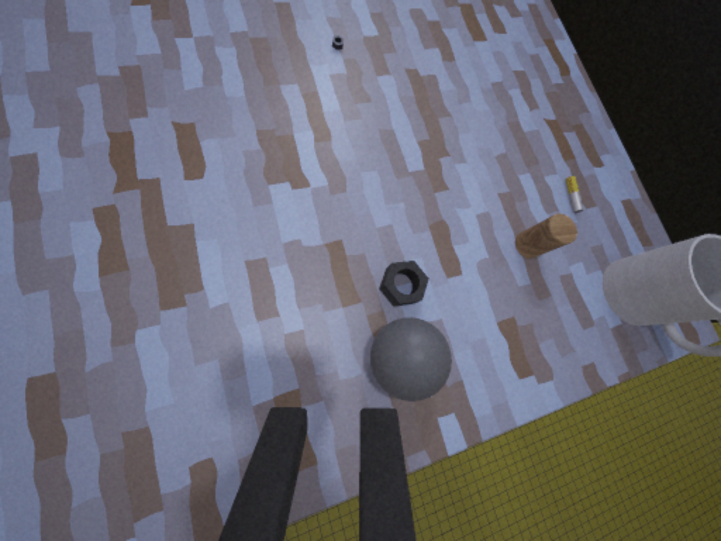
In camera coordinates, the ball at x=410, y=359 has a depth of 23.3cm.
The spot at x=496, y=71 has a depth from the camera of 41.5cm.
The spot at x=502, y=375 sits 31.3cm from the camera.
